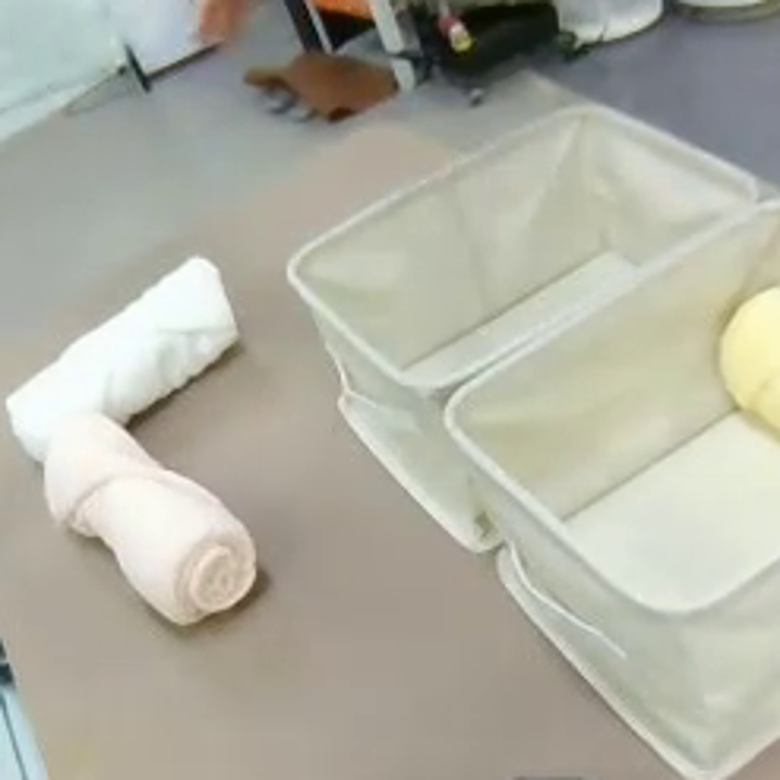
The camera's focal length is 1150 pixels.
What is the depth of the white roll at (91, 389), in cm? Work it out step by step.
Actual size ≈ 21.3 cm
Edge pixels: (19, 441), (224, 295)
Apparent size = √((224 - 19)² + (441 - 295)²) = 252 px
Distance = focal length × actual size / apparent size = 1150 × 21.3 / 252 = 97.2 cm
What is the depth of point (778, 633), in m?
0.509
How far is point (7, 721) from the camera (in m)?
1.013
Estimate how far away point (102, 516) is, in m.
0.805
